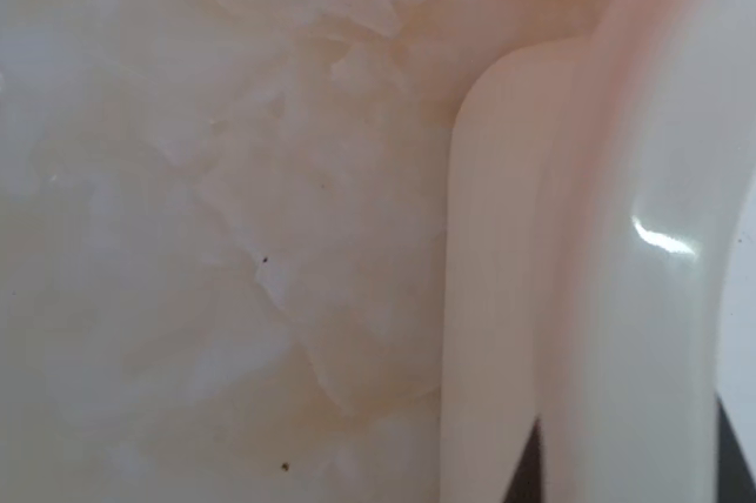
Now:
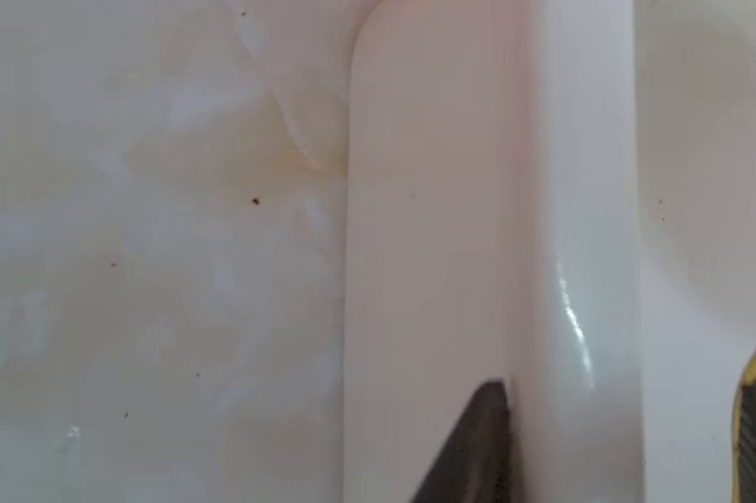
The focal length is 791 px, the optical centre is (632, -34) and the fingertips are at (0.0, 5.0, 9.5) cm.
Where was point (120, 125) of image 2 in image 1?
[133, 412]
